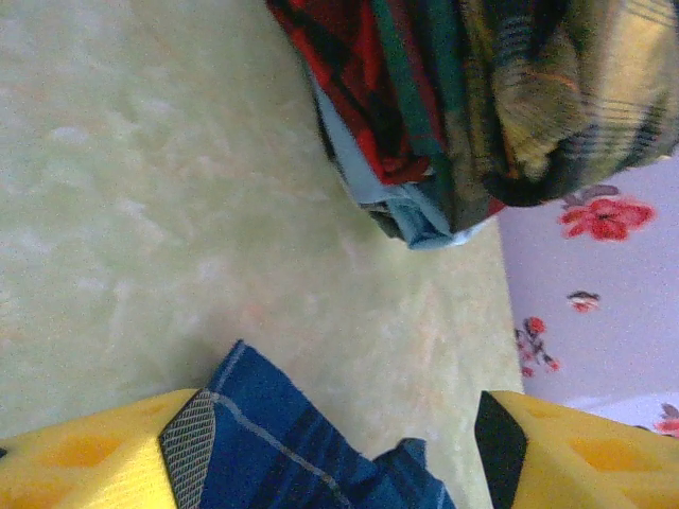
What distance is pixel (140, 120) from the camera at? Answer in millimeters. 183 millimeters.
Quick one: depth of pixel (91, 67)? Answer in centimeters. 16.7 centimeters.
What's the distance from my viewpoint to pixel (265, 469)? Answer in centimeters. 17.8 centimeters.
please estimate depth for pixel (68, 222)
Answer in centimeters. 15.7 centimeters.
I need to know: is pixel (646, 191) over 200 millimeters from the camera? Yes.
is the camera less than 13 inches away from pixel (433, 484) Yes.
